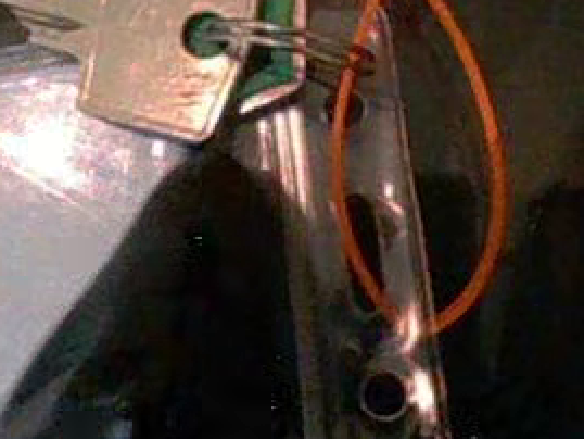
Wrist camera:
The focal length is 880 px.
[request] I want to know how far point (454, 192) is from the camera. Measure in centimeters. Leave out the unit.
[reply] 10.7
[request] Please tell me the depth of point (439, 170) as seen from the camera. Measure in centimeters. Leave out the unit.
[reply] 10.7
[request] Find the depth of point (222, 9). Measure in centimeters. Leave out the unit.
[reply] 10.1
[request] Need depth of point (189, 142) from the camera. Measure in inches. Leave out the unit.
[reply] 3.9
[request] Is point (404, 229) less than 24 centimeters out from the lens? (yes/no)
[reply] yes
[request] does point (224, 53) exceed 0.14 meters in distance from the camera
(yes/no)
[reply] no
